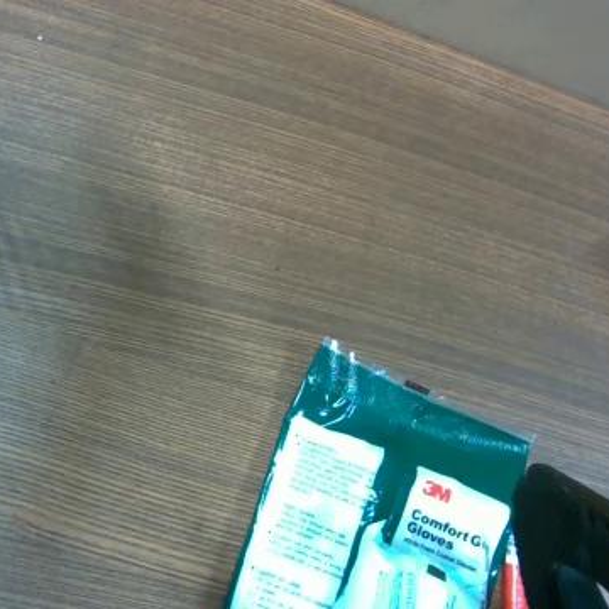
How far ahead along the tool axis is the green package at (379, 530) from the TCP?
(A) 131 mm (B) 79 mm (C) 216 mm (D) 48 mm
A
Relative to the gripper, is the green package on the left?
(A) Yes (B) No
B
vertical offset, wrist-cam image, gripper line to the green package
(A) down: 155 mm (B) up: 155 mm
A
